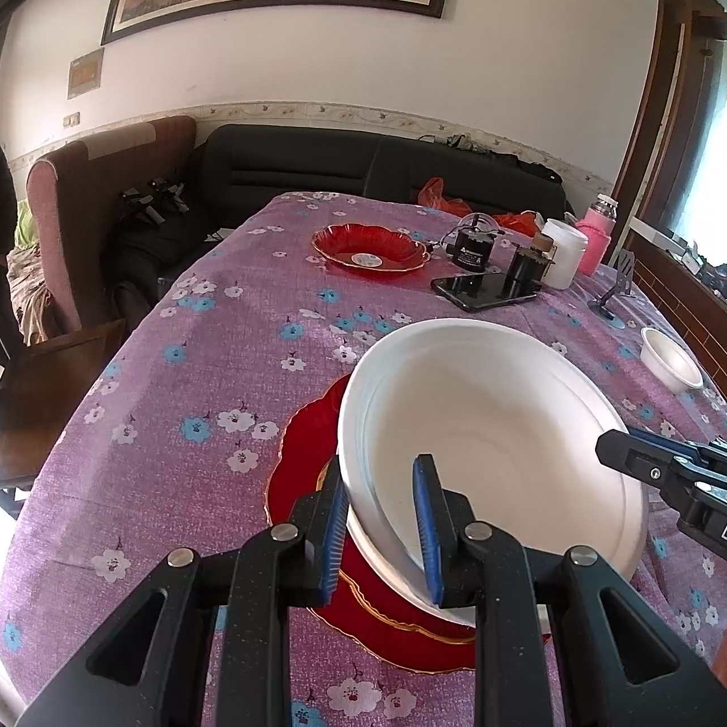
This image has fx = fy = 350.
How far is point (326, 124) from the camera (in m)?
1.361
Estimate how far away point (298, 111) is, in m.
1.305
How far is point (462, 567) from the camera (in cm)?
6.9
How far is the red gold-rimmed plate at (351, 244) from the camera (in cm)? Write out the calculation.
Physical size ≈ 16.3 cm
Edge pixels: (312, 241), (430, 255)
Size in pixels = √((430 - 312)² + (255 - 241)²) = 119 px
Distance from the camera = focal length · physical size / size in pixels = 350 · 16.3 / 119 = 47.9 cm
